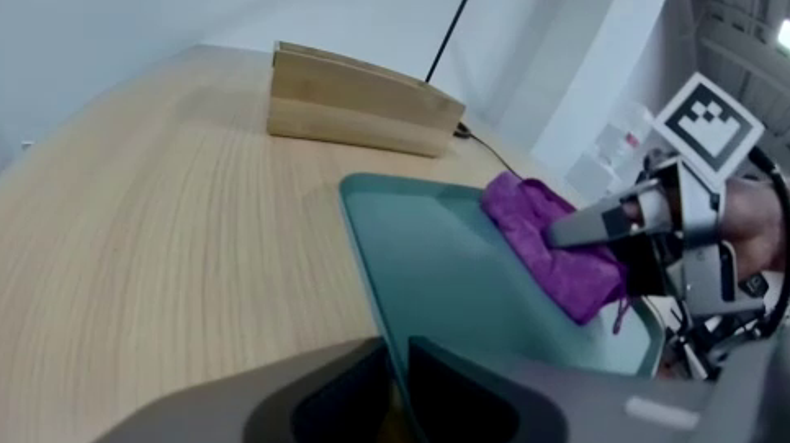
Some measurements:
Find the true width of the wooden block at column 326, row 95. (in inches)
About 3.2 in.

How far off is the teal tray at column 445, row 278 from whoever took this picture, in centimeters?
About 16.0 cm.

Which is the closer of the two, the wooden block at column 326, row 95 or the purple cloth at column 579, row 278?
The purple cloth.

